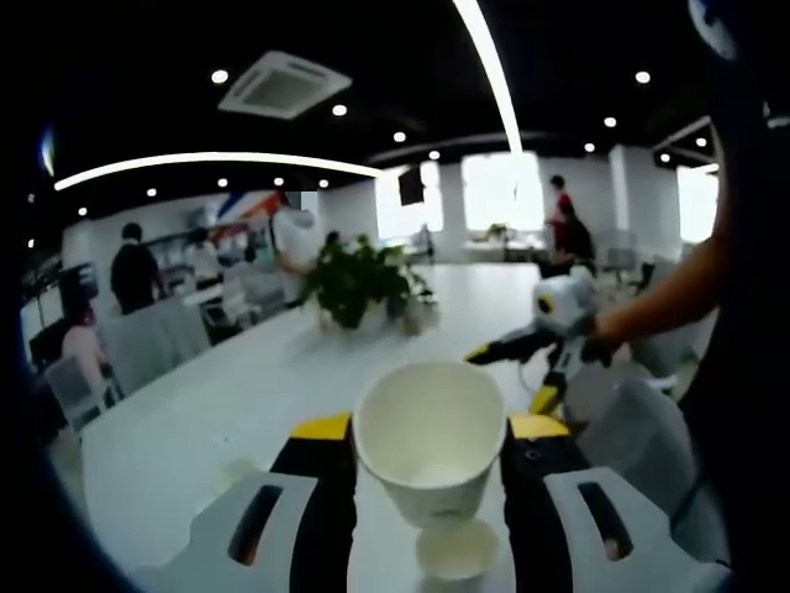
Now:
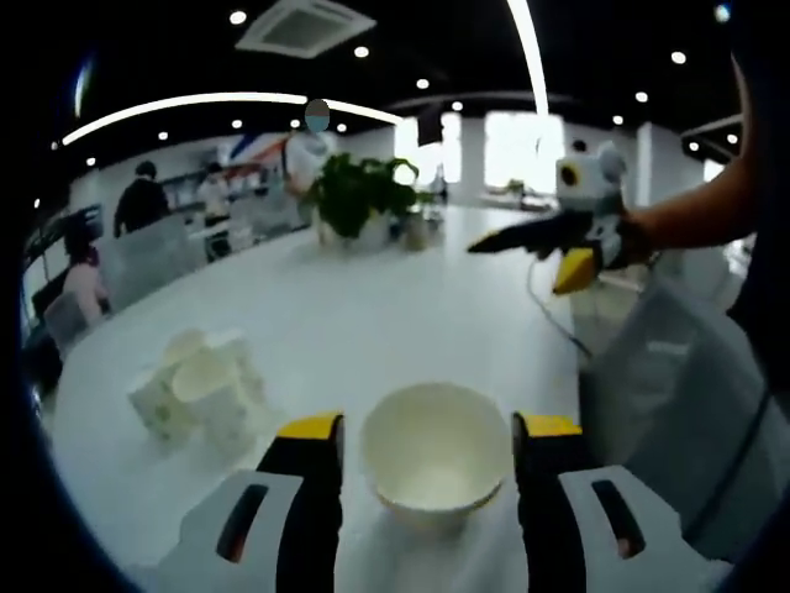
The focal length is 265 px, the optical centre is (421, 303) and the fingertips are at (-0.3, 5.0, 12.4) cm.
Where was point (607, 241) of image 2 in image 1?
[572, 370]
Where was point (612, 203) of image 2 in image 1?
[581, 326]
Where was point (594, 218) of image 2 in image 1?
[564, 342]
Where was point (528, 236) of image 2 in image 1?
[511, 349]
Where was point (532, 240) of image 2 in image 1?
[514, 352]
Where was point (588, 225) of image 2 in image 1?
[558, 352]
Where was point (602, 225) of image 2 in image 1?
[570, 351]
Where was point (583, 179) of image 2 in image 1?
[556, 307]
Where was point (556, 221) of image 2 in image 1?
[533, 336]
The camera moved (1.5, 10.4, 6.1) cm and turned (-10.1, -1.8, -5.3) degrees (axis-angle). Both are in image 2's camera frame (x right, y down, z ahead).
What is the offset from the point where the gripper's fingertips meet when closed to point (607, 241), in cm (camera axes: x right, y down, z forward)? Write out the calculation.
Same point in image 1: (572, 370)
Lens distortion: too large to triangulate
Depth ≈ 18.2 cm
Right of the camera ≈ 16.2 cm
Down from the camera ≈ -5.4 cm
Offset = (right, down, depth) - fingertips = (16.2, -5.4, 18.2) - (-0.3, 5.0, 12.4) = (16.5, -10.4, 5.8) cm
If I closed now, would that point be between the fingertips? no
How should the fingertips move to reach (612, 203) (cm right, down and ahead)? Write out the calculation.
Same point in image 1: (581, 326)
Lens distortion: too large to triangulate
Depth ≈ 20.4 cm
Right of the camera ≈ 19.7 cm
Down from the camera ≈ -10.3 cm
Offset = (right, down, depth) - fingertips = (19.7, -10.3, 20.4) - (-0.3, 5.0, 12.4) = (20.0, -15.3, 8.0) cm
If I closed now, would that point be between the fingertips? no
